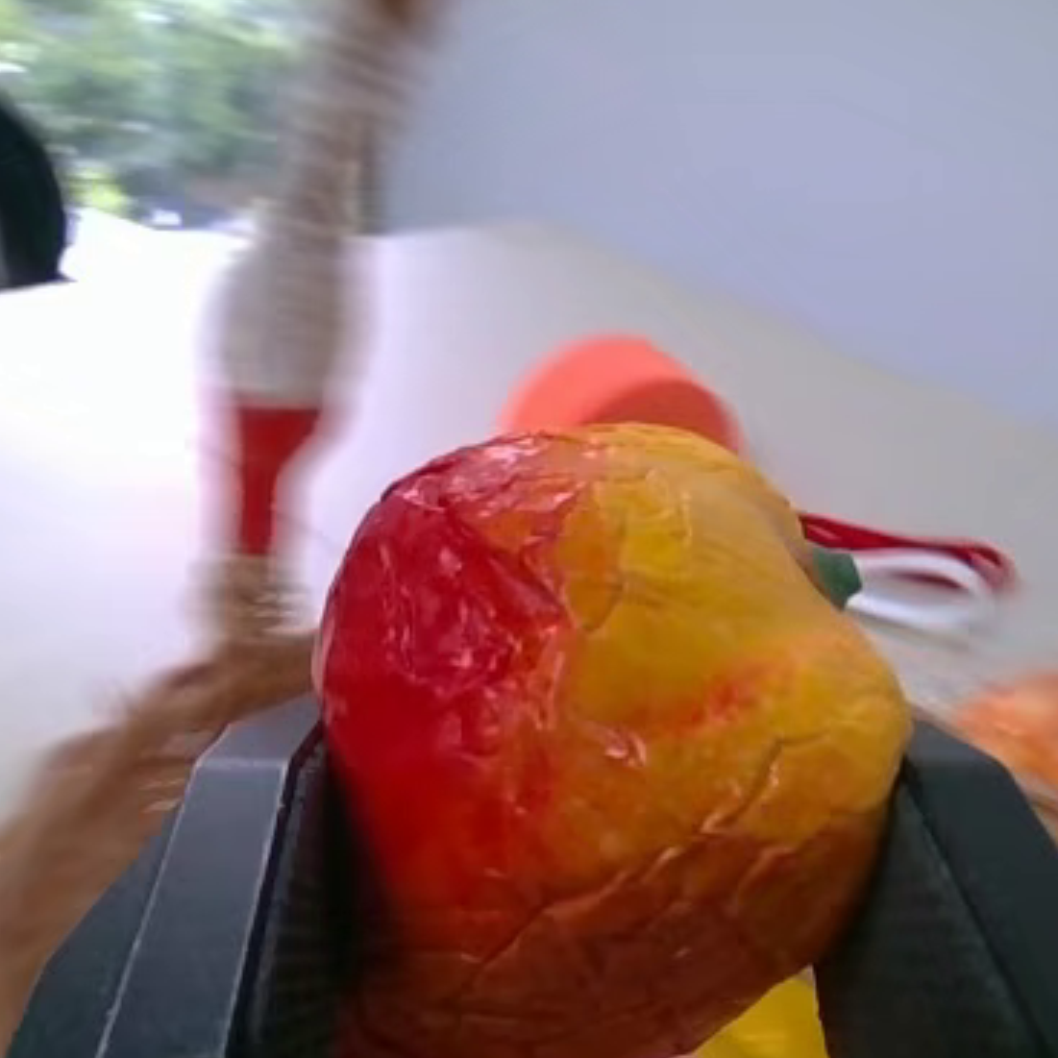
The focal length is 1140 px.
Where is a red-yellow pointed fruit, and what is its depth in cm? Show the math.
Pixel: (609, 762)
Endpoints: (333, 767), (906, 742)
Size in the image = √((906 - 333)² + (767 - 742)²) = 574 px
Physical size ≈ 3.9 cm
Depth = focal length × physical size / size in the image = 1140 × 3.9 / 574 = 7.7 cm
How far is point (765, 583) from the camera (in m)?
0.079
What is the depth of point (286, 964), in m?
0.067
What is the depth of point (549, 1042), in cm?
7.7
